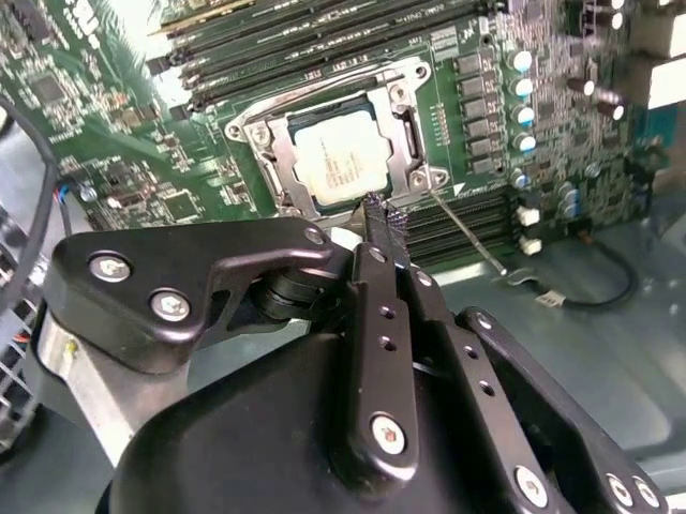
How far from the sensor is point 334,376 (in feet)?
0.256

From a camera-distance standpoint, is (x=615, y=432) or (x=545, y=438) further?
(x=615, y=432)

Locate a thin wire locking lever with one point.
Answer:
[465, 229]

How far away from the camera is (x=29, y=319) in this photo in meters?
0.251

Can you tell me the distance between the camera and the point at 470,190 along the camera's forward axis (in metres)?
0.234

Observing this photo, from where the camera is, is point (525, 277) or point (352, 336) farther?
point (525, 277)

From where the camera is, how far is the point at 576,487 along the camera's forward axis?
8.0cm

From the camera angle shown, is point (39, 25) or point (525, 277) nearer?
point (39, 25)

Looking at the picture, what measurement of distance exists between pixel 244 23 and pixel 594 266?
0.214m

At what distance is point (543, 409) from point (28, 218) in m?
0.279

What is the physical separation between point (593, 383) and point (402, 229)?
0.367ft

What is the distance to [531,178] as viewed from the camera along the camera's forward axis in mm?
232

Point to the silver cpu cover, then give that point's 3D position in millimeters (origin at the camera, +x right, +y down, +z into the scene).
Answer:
(285,161), at (-28, -47, 213)

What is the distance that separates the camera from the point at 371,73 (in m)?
0.197

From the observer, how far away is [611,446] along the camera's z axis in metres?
0.088

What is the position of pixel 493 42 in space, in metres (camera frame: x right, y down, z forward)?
(0.070, -0.097, 0.193)

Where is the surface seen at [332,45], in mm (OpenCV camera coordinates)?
(-4, -94, 189)

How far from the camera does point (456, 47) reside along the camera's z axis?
0.194 m

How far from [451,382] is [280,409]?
0.119 ft
